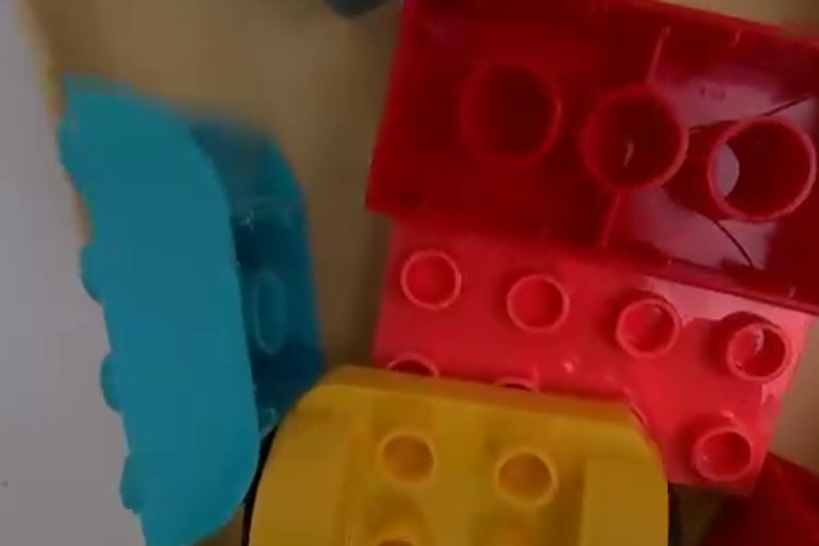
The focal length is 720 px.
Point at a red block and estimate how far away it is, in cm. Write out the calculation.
Location: (502, 349)
Edges: (385, 301), (780, 408)
Size in pixels = √((780 - 385)² + (408 - 301)²) = 409 px
Real size ≈ 6.0 cm
Depth = focal length × real size / size in pixels = 720 × 6.0 / 409 = 10.6 cm
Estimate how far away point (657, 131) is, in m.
0.091
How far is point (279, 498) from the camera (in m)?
0.094
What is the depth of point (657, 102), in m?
0.088
